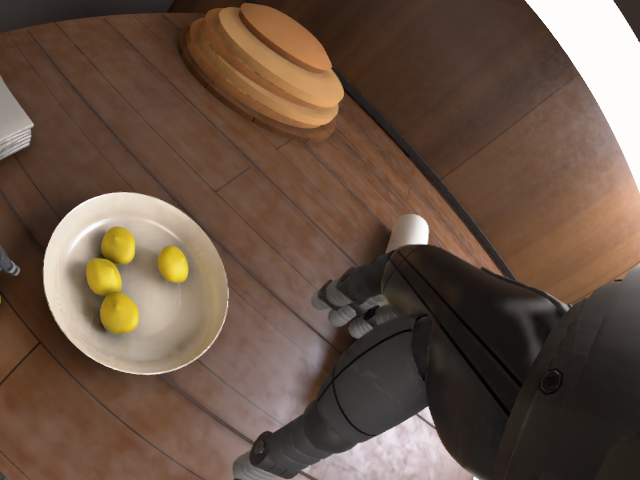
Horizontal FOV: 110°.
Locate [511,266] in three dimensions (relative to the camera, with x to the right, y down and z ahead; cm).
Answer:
(111.2, 15.4, 171.2)

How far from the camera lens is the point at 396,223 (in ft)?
3.168

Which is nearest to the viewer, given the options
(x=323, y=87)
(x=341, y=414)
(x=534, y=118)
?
(x=341, y=414)

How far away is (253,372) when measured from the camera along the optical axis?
18.76 inches

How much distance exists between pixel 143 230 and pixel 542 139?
166.0 cm

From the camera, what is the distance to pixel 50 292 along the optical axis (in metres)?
0.294

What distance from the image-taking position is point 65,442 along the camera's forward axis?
0.250 m

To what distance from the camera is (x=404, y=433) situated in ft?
1.979

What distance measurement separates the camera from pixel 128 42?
66.2 cm

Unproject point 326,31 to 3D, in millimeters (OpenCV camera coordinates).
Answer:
(31, -1008, 1394)

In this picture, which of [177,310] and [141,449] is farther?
[177,310]

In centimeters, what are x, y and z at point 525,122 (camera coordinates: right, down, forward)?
(97.5, -55.8, 130.4)

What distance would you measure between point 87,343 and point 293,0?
5.477 ft

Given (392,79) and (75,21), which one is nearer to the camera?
(75,21)

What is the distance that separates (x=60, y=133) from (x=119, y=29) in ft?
1.525

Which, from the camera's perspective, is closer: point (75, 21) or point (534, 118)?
point (75, 21)

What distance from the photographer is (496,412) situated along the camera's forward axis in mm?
45

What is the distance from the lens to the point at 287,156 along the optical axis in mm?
860

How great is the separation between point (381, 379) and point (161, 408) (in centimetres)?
40.3

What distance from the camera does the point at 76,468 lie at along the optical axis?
0.241 meters

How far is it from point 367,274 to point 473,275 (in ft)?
0.192

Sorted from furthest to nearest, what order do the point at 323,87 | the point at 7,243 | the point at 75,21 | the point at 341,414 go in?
the point at 323,87 → the point at 75,21 → the point at 7,243 → the point at 341,414

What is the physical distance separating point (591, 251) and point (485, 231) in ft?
2.286
